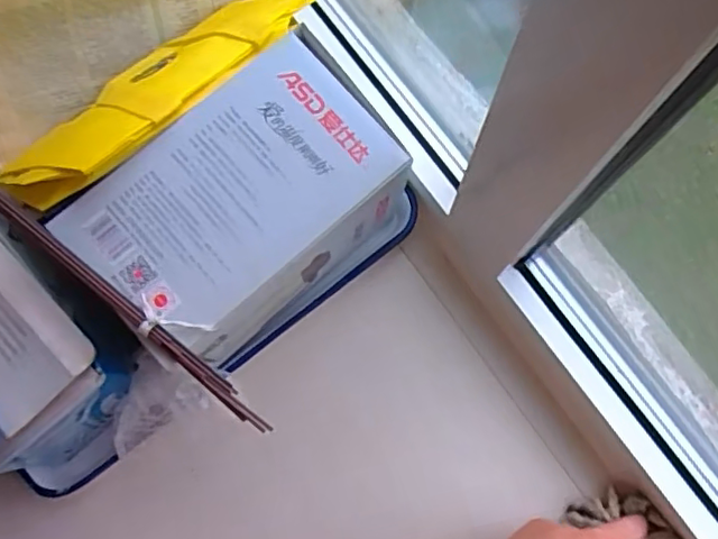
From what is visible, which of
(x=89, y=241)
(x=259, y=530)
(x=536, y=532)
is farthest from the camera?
(x=259, y=530)

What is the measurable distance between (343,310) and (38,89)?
328mm

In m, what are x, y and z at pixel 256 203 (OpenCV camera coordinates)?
(-0.075, -0.048, 0.480)

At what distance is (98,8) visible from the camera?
1.840 feet

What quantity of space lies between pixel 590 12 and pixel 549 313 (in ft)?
0.920

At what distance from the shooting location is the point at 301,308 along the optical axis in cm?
59.6

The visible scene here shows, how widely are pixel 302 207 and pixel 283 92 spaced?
0.290 ft

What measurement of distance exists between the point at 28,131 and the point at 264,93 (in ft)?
0.769

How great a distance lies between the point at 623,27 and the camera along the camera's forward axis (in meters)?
0.375

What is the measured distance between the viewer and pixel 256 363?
1.954 ft

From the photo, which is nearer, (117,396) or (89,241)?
(89,241)

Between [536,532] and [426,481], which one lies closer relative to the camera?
[536,532]

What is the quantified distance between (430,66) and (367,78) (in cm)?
11.8

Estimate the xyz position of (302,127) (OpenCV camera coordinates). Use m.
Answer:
(-0.042, -0.105, 0.488)

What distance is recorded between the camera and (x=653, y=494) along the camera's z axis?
0.573 m

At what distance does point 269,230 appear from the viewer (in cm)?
47.5

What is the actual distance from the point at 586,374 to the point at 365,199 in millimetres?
265

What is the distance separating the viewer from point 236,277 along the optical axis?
469mm

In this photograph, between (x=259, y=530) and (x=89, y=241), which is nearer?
(x=89, y=241)

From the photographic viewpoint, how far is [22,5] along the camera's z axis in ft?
1.724

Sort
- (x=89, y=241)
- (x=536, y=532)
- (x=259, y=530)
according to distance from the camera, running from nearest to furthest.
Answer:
1. (x=89, y=241)
2. (x=536, y=532)
3. (x=259, y=530)

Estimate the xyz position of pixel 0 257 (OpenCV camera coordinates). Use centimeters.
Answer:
(-27.0, -0.9, 49.7)

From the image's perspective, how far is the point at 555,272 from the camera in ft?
1.956
